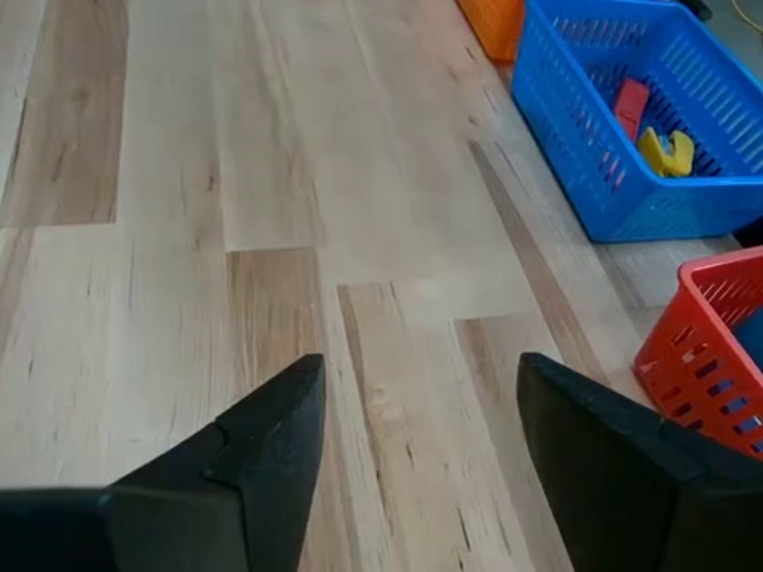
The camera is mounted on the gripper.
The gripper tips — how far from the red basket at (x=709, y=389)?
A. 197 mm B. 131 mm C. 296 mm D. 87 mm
B
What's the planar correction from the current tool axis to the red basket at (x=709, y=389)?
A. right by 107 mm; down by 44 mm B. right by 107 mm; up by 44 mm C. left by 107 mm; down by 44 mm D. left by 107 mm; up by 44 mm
A
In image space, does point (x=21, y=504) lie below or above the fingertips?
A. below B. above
A
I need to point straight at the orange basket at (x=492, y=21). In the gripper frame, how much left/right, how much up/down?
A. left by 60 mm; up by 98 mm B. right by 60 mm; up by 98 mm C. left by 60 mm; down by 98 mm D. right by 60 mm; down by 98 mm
B
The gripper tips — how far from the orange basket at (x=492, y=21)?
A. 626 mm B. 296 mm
B
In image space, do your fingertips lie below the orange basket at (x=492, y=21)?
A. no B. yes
B
